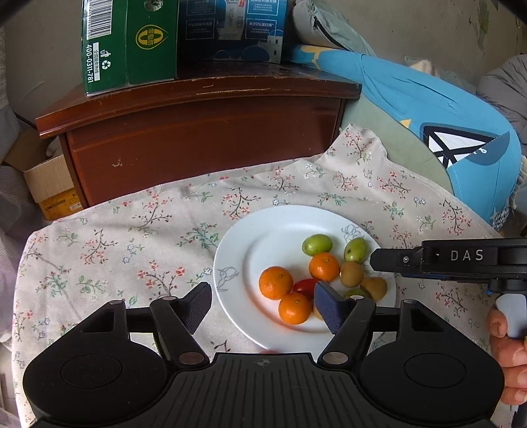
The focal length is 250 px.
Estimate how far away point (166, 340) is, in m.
0.068
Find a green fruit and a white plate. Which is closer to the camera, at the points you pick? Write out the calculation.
Green fruit: pixel (319, 243), depth ≈ 26.6 cm
White plate: pixel (269, 236), depth ≈ 29.5 cm
Depths: 26.6 < 29.5
Closer to the camera: green fruit
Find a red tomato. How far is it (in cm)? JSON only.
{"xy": [304, 287], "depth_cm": 22.8}
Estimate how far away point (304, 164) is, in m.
0.414
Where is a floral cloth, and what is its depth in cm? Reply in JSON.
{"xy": [140, 247], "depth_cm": 26.6}
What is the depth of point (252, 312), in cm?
21.6
